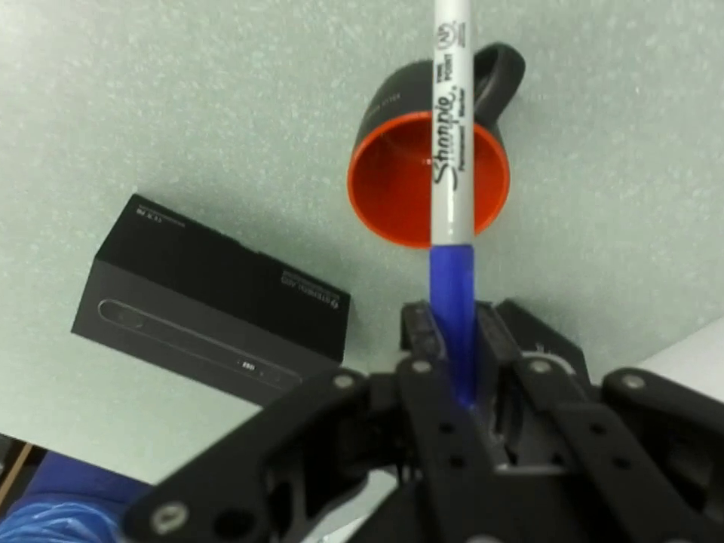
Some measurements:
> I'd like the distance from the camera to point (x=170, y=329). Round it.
roughly 17 inches
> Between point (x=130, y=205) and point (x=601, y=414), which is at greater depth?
point (x=130, y=205)
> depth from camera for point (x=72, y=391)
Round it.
roughly 26 inches
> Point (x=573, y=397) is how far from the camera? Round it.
roughly 5 inches
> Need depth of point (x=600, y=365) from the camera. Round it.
roughly 21 inches
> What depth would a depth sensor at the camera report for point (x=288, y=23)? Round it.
roughly 13 inches
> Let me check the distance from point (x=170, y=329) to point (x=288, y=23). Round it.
roughly 10 inches
